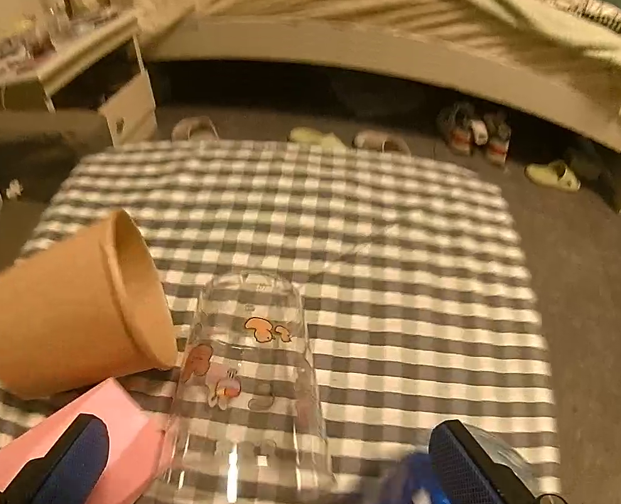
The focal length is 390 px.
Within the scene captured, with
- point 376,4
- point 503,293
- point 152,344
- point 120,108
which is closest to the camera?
point 152,344

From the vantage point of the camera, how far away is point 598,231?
108.6 centimetres

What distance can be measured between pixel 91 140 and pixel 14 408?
490mm

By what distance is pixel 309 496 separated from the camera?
161 millimetres

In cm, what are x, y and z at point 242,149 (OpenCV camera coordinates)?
(-5.8, -9.1, 32.9)

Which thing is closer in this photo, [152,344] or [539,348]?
[152,344]

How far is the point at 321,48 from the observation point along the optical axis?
41.55 inches

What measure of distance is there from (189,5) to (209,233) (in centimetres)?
112.1

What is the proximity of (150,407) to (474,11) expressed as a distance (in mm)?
1180

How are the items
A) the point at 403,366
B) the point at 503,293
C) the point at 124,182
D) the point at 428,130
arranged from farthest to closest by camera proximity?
the point at 428,130 > the point at 124,182 > the point at 503,293 > the point at 403,366

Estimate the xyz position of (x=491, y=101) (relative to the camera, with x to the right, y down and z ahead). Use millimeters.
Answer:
(659, -560, 1226)

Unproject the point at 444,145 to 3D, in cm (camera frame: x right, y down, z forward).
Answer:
(47.9, -38.8, 129.0)

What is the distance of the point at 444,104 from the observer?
4.402 feet

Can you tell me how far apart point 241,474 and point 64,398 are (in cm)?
11.3

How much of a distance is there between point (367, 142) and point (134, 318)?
3.916 feet

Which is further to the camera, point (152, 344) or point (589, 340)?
point (589, 340)

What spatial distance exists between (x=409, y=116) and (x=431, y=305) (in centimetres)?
133.1

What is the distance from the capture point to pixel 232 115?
132.3cm

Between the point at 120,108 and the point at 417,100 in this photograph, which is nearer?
the point at 120,108

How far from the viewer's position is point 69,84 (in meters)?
0.820

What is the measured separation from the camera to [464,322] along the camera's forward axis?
9.05 inches

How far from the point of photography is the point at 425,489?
0.374 ft

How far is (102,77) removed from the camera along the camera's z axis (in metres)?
0.967
